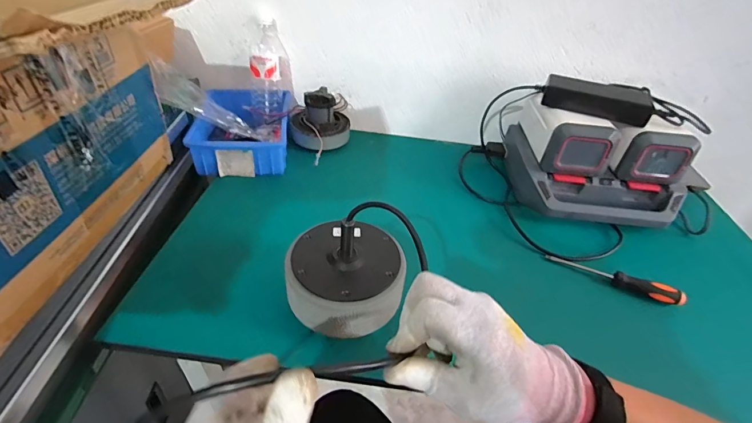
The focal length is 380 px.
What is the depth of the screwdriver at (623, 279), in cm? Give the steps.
Edges: (544, 258), (687, 299)
Real size across the view: about 22.8 cm
Size in the image = sqrt((687 - 544)^2 + (299 - 258)^2) = 149 px
Distance from the camera = focal length * real size / size in the image = 380 * 22.8 / 149 = 58.1 cm
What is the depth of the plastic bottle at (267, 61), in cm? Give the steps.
Edges: (260, 17), (267, 117)
Real size across the view: about 20.9 cm
Size in the image = sqrt((267 - 260)^2 + (117 - 17)^2) = 100 px
Distance from the camera = focal length * real size / size in the image = 380 * 20.9 / 100 = 79.4 cm
